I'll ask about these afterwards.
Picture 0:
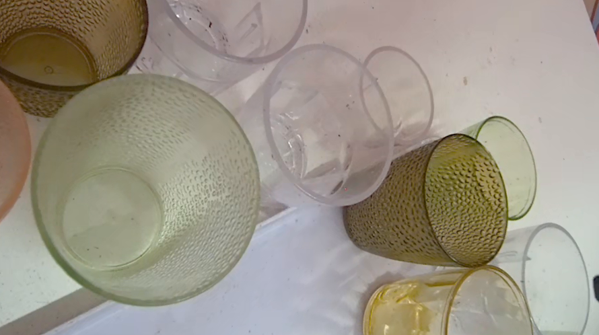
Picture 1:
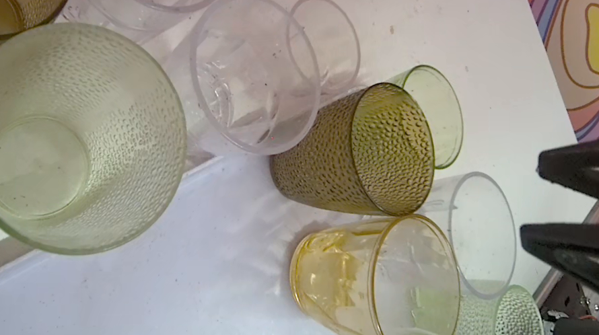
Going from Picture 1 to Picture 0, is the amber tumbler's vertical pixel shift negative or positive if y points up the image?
Negative

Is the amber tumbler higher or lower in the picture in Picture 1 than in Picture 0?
Higher

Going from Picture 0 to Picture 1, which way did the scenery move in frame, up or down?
Up

